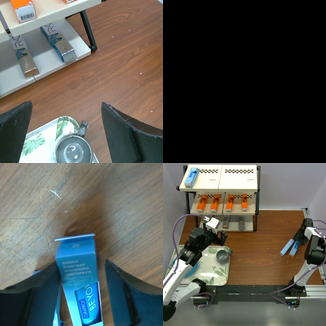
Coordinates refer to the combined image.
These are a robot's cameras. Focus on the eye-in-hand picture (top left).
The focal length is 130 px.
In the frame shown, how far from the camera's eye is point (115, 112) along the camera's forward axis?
108mm

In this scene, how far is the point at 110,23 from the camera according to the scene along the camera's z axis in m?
0.603

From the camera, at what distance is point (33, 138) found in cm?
37.6

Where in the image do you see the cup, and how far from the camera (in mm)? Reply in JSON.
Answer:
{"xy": [73, 149], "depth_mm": 361}

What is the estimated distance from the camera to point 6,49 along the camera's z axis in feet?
1.590

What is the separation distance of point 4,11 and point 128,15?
54.5cm

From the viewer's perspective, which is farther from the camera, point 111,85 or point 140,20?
point 140,20

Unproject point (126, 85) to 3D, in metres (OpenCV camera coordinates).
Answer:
(0.156, 0.013, 0.473)

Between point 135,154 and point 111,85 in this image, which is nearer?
point 135,154

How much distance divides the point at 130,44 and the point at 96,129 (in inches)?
14.36

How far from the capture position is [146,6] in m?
0.665

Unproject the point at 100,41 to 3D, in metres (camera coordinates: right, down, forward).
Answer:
(0.079, -0.165, 0.554)

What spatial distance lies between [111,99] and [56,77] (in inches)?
8.09

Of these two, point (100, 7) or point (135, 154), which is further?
point (100, 7)

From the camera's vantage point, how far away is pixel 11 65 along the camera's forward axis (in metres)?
0.456

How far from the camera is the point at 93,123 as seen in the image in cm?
41.1

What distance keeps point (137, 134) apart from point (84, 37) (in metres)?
0.536

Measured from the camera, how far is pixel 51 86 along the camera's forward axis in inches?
17.95
